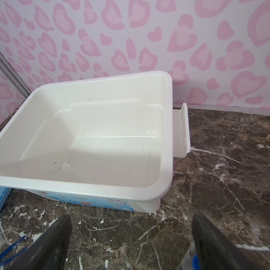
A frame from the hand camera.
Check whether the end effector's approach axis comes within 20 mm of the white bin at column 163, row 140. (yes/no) No.
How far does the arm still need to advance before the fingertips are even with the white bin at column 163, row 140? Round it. 11 cm.
